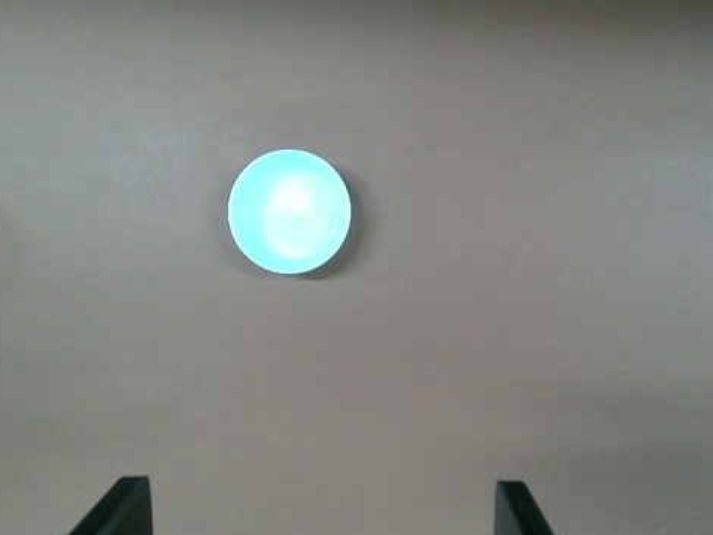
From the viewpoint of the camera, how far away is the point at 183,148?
2.044ft

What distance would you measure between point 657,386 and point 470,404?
0.625 ft

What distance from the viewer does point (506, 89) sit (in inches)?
23.32

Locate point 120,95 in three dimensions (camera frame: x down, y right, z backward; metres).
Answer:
(-0.182, -0.251, -0.628)

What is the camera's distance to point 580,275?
58.9 cm

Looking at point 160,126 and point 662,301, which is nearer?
point 662,301

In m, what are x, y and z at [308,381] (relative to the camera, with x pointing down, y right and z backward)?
(0.120, -0.050, -0.615)

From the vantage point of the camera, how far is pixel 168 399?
24.77 inches

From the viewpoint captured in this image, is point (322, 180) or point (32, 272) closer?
point (322, 180)

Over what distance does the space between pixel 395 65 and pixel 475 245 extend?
7.94 inches

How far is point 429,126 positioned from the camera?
600 millimetres

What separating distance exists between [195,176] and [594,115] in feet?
1.361

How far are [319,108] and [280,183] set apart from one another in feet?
0.293

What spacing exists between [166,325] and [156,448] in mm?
134

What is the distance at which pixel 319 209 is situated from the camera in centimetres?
60.1

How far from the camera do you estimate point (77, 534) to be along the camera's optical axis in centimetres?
12.0

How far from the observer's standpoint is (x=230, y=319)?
622 mm

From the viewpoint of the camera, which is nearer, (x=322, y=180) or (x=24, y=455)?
(x=322, y=180)

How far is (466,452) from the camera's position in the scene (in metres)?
0.602

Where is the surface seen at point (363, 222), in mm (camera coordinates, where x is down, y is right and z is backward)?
(-46, 7, -607)

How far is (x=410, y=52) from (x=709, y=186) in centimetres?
33.0
